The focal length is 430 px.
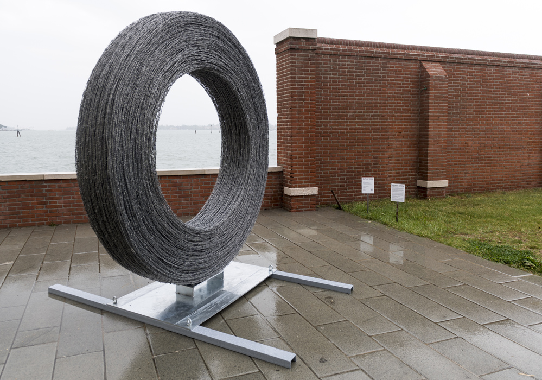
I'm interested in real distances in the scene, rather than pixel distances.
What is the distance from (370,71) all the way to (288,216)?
350cm

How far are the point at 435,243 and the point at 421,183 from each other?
378 centimetres

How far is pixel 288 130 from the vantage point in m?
8.01

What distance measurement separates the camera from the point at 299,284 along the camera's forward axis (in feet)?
13.9

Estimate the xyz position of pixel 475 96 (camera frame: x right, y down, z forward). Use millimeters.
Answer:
(4664, -2121, 9863)

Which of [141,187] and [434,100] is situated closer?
[141,187]

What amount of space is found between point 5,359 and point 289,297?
219 centimetres

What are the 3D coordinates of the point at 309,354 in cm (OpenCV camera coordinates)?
(26, 111, 291)

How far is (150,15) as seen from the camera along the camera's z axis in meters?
3.15

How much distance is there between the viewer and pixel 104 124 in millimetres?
2737

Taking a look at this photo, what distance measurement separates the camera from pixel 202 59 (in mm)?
3472

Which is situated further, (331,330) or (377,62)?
(377,62)

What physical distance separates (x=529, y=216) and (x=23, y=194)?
27.5ft

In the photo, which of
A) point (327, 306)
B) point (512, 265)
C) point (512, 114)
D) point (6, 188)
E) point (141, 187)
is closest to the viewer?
point (141, 187)

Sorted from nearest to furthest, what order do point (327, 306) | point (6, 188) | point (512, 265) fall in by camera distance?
point (327, 306) → point (512, 265) → point (6, 188)

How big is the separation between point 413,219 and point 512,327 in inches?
158

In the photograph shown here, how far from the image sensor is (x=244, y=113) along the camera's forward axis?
4.14m

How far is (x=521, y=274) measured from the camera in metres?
4.53

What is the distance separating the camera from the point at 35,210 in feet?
22.3

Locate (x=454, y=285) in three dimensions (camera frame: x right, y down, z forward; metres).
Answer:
(1.78, 0.93, 4.20)

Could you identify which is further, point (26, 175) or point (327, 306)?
point (26, 175)

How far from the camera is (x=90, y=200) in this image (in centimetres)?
289

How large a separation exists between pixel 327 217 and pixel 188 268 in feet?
14.5
